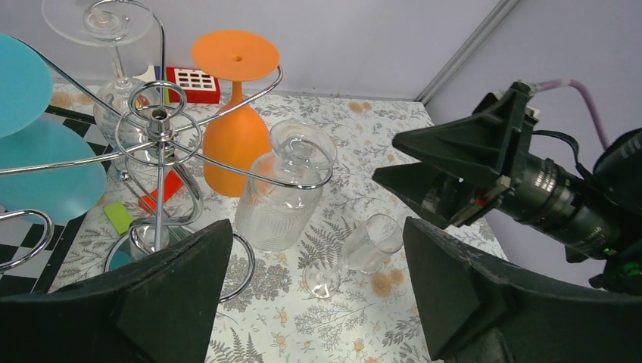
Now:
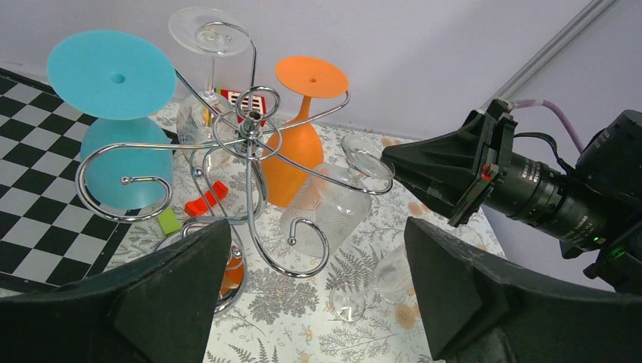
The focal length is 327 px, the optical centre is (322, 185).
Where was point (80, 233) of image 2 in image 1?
[20, 246]
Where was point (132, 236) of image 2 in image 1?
[83, 240]
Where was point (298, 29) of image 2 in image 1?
out of view
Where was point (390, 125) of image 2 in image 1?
[356, 88]
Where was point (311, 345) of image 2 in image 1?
[287, 326]
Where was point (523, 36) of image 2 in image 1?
out of view
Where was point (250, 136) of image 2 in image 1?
[162, 138]
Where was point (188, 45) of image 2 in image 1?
[70, 34]
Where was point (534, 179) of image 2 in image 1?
moved
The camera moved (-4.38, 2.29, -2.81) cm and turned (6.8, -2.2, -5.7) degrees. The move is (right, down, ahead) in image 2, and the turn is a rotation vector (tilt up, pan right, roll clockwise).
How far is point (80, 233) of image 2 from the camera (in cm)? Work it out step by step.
Match in image 1: (20, 246)
Lens distortion: small
With the camera's turn undone = (20, 246) rotated by (-6.8, 2.2, 5.7) degrees = (29, 255)
Disparity in x = 29 - 80 = -51 px
Pixels from centre = 29 - 322 = -293 px
Depth = (focal length * move right - pixels from centre * move ahead) / disparity = (327 * (-4.38) - (-293) * (-2.81)) / (-51) = (-1432.26 - 823.33) / (-51) = -2255.59 / (-51) = 44.2 cm
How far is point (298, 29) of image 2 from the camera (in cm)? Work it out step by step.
Match in image 1: out of view, so can't triangulate
Depth: about 61.1 cm
